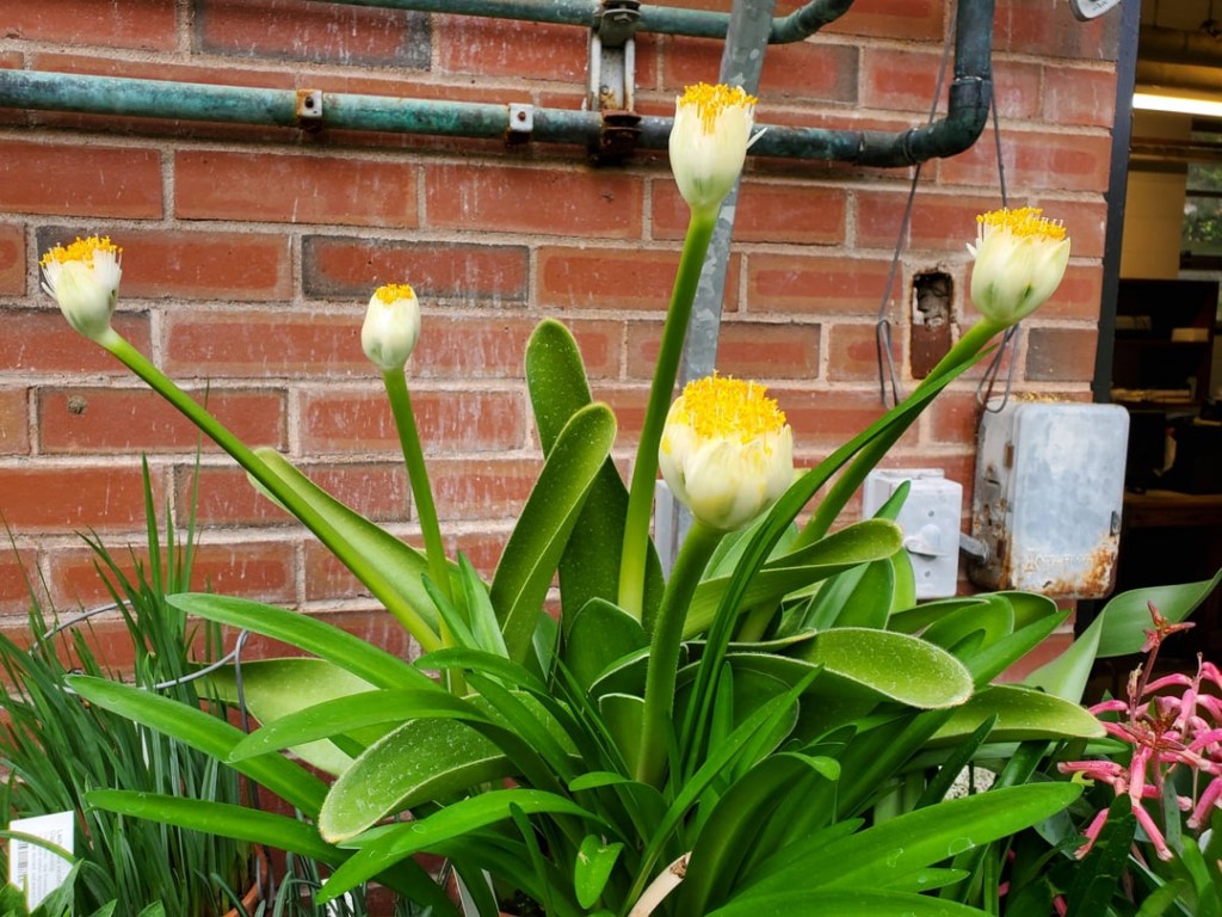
<question>The white switch box near column 923, row 523 or the plastic plant tag, farther from camera?</question>
<answer>The white switch box</answer>
<question>What's the range from the camera to the grey electrical box near column 1049, row 498?</question>
<answer>123.6cm</answer>
<question>Say the depth of the thick green leaf near column 915, row 838.</question>
<answer>70.5cm</answer>
<question>What's the z-distance of the brick near column 197, row 263 from the camera?</question>
<answer>112.5cm</answer>
<question>From where this photo was taken, how far away is point column 173, row 216?</question>
<answer>111.5cm</answer>
<question>I want to know how far point column 323, row 599 is from the camera.</question>
<answer>117.5cm</answer>
